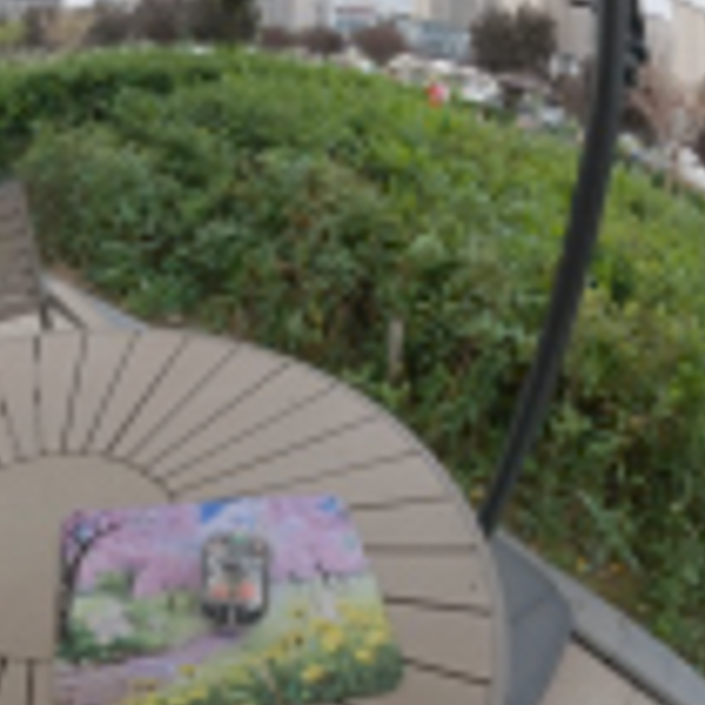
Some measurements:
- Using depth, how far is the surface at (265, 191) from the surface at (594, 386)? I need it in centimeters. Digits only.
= 146.3
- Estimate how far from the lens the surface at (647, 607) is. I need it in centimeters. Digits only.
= 150.0
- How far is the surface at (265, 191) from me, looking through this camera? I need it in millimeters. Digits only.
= 2358
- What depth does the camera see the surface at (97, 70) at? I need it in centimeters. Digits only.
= 353.1
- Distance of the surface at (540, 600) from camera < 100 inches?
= yes
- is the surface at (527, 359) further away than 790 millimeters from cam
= yes
